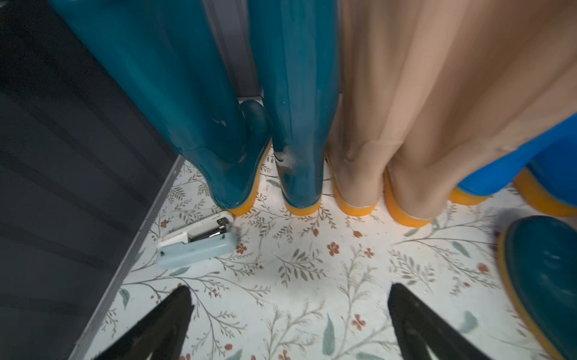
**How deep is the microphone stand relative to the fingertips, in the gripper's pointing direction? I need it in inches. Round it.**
This photo doesn't show any microphone stand.

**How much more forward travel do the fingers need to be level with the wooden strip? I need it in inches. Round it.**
I'd need a view that shows the wooden strip, and this one doesn't.

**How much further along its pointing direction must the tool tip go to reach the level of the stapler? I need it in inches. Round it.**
around 6 in

